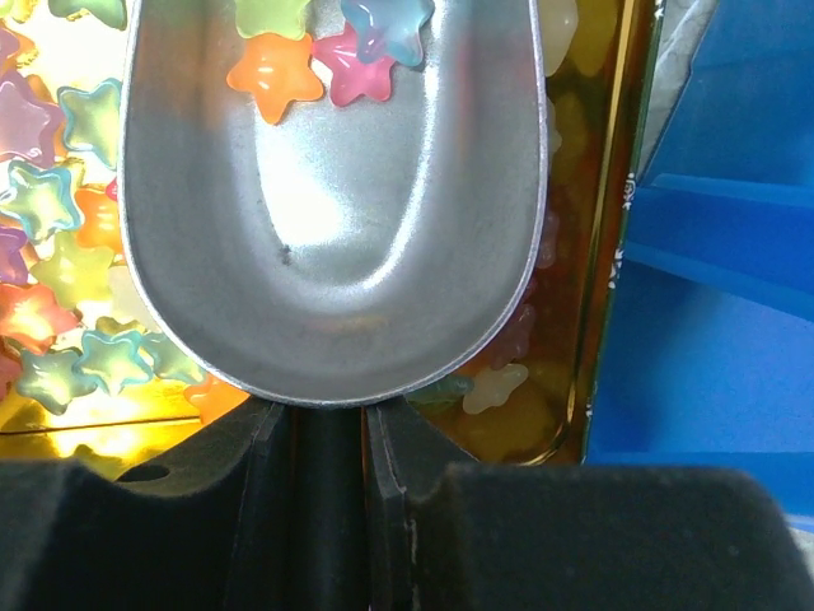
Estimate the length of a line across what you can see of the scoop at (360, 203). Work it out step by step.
Real size ≈ 8.2 cm
Edge pixels: (120, 203), (543, 203)
Apparent size = 543 - 120 = 423 px
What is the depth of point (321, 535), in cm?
9.5
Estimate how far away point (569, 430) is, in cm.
15.4
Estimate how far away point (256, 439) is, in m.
0.090
